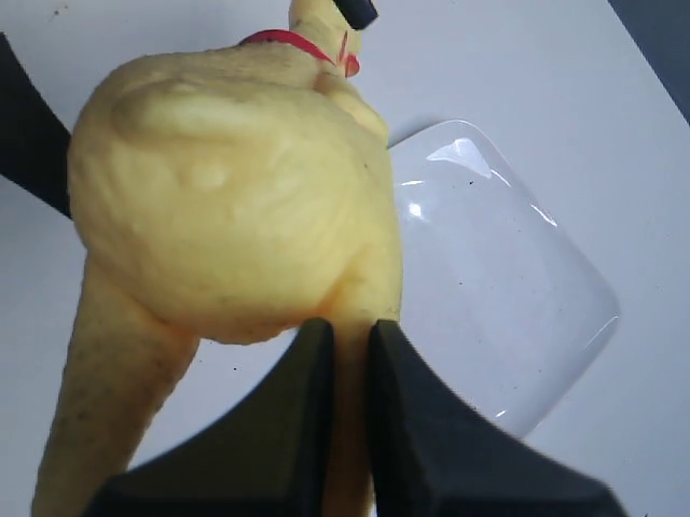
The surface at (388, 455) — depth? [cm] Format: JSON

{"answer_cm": 6.4}

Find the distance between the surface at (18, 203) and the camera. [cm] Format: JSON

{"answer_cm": 37.5}

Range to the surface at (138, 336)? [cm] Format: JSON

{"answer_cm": 11.8}

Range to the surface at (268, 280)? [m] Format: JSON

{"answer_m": 0.115}

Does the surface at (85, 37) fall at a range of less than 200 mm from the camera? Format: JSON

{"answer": false}

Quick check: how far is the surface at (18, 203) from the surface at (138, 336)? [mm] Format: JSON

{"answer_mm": 318}

